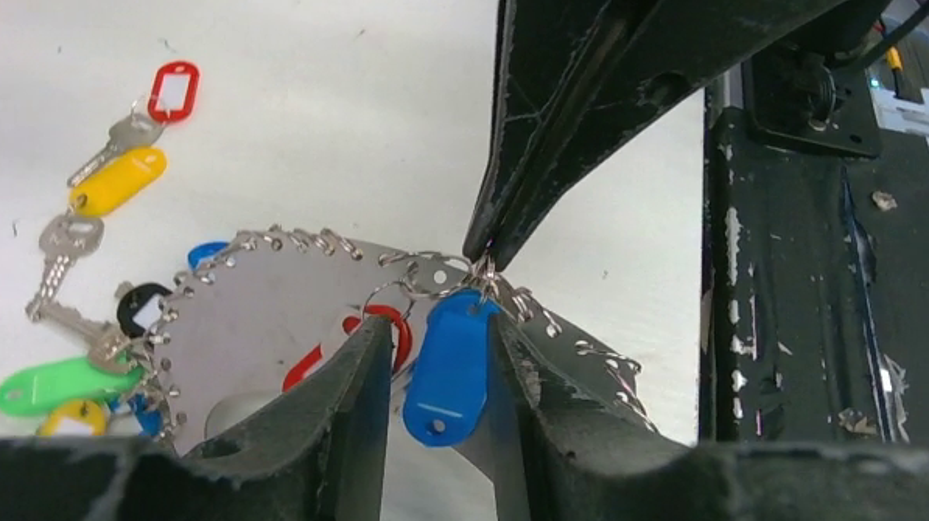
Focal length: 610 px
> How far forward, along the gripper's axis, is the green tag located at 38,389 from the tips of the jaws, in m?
About 0.022 m
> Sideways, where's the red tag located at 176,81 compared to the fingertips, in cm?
14.3 cm left
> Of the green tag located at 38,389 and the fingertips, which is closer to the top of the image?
The fingertips
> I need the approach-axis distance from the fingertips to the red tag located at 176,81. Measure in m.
About 0.199 m
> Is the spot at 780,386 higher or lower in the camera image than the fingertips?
Lower
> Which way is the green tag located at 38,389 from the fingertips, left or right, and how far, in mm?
148 mm left
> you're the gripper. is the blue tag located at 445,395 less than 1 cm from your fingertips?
Nope
